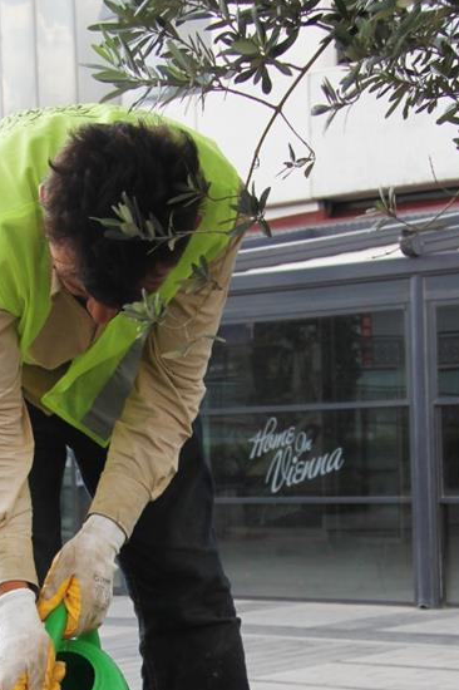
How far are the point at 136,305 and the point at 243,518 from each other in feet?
33.3

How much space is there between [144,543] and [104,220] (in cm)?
110

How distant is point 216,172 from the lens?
2702mm

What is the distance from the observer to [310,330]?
464 inches

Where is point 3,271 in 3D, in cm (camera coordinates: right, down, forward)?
(-38, -12, 280)

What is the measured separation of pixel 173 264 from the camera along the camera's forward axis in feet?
8.24

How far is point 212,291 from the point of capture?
2.94 m

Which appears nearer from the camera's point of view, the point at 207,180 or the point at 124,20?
the point at 124,20

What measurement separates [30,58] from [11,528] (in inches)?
781

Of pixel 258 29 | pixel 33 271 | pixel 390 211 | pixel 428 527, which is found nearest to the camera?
pixel 258 29

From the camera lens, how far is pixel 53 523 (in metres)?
3.20

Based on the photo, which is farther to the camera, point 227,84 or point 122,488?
point 122,488

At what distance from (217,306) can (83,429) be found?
0.35 meters

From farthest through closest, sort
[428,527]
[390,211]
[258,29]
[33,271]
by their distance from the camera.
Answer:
[428,527] > [33,271] > [390,211] > [258,29]

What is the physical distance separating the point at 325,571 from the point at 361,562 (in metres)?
0.32

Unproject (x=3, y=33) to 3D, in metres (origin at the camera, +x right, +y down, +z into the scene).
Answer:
(-3.04, -4.16, 22.44)

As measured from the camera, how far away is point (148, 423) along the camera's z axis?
118 inches

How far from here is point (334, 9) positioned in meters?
1.96

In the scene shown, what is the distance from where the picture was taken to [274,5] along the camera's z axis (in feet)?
6.34

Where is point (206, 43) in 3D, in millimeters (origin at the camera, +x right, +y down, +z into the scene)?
(-29, -363, 2038)

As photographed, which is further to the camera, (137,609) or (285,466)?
(285,466)

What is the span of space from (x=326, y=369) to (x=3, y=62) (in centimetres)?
1218

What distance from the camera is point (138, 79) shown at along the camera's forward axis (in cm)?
207
